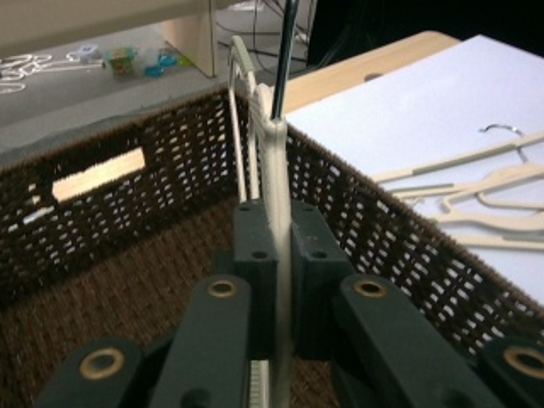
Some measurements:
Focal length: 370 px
From where this photo was taken, how far away is the spot at pixel (2, 218)? Round it. Say it as you would aloud.
Twenty-six centimetres
How far back from the lens is the spot at pixel (378, 123)? Round it. Say it as you would aloud.
Fifty-one centimetres
how far away is the spot at pixel (73, 203) from the camera in this shot
Round it. Say it as you would aloud.
Thirty centimetres
